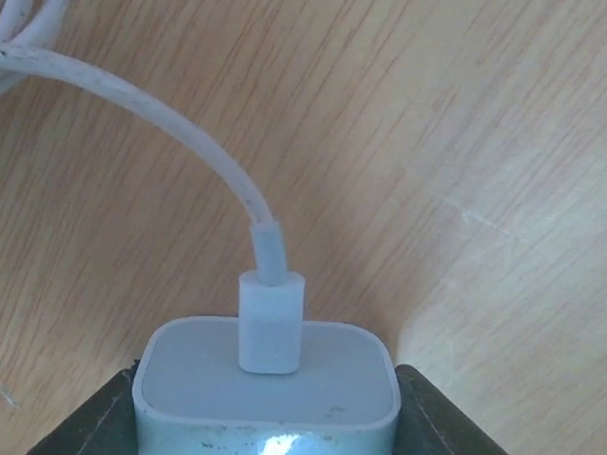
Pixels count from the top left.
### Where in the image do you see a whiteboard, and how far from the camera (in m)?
This image doesn't seem to have a whiteboard in it.

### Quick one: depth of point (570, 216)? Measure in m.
0.091 meters

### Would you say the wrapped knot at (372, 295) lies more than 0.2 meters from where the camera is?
I don't see any wrapped knot in this image.

